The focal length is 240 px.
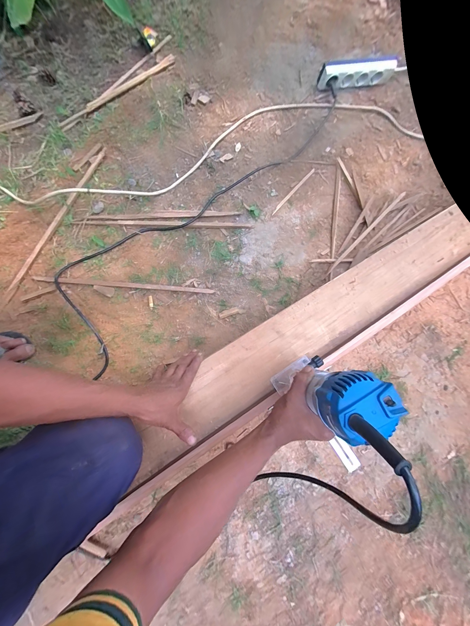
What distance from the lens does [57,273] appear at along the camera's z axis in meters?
0.59

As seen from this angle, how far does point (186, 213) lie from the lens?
0.65m

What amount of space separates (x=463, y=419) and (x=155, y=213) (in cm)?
92.9

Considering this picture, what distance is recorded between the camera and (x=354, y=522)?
523 mm

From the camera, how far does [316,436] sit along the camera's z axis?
35.2 cm

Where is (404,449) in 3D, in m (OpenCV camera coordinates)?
(0.392, 0.317, 0.558)

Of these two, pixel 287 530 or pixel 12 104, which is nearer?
pixel 287 530

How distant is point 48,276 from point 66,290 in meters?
0.06

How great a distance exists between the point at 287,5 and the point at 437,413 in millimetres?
1341

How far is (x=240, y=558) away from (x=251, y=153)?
100.9cm

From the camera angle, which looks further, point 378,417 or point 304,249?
point 304,249

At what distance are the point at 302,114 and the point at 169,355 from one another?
32.34 inches

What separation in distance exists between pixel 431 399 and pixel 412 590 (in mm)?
394

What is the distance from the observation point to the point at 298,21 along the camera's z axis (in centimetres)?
81.6

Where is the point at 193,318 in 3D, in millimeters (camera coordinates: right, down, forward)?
(-104, 13, 605)

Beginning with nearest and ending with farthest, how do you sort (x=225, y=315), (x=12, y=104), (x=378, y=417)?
1. (x=378, y=417)
2. (x=225, y=315)
3. (x=12, y=104)

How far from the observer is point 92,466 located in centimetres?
33.2

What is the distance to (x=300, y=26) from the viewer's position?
0.82 metres

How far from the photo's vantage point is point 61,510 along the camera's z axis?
302 millimetres

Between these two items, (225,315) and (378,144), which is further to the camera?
(378,144)

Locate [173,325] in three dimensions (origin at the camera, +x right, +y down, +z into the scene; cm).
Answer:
(-15.2, 3.1, 59.9)

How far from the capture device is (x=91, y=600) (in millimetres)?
236

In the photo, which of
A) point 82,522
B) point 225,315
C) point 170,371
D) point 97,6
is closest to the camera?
point 82,522
